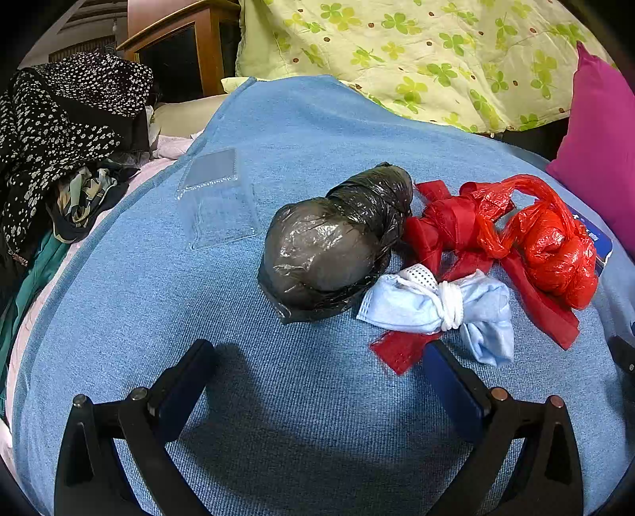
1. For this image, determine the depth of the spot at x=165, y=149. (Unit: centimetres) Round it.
~36 centimetres
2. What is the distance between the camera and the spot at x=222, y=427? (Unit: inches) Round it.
~3 inches
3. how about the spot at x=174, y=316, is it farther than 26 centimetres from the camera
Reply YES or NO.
NO
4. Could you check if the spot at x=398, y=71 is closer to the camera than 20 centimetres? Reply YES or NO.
NO
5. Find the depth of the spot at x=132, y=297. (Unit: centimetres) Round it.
~13 centimetres
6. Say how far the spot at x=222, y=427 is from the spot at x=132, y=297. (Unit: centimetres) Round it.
~11 centimetres
